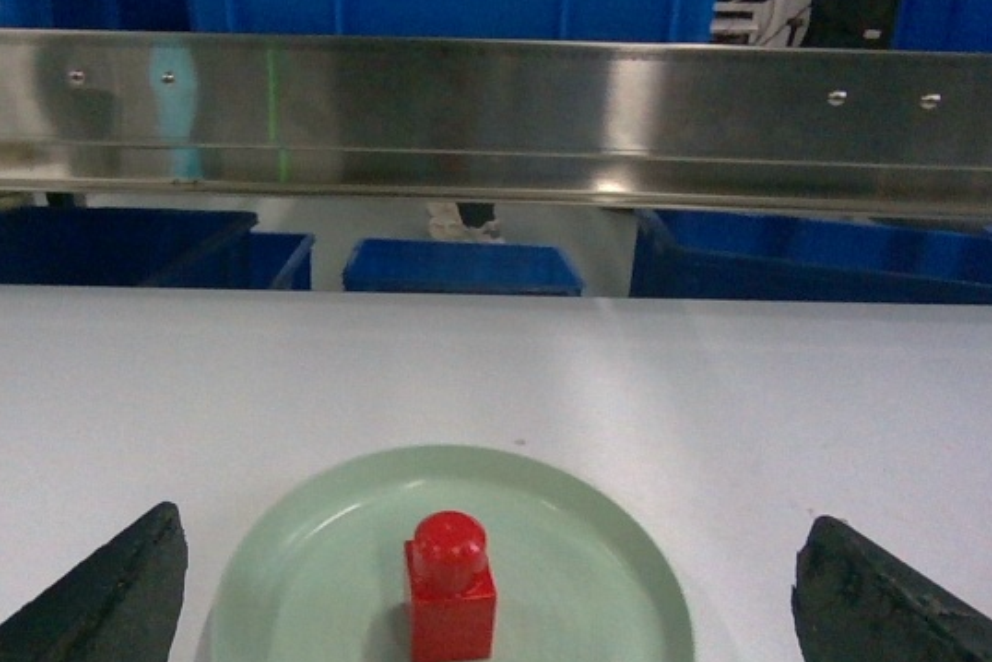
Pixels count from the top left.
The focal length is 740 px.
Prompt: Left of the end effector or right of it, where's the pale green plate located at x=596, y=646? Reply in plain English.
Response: I'm going with right.

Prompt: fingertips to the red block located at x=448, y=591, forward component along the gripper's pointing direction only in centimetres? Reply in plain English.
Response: That'd be 11 cm.

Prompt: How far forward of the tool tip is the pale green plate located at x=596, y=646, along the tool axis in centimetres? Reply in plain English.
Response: It's 12 cm.

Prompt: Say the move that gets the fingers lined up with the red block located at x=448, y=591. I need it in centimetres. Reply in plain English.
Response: Adjust 0 cm left and 13 cm down.

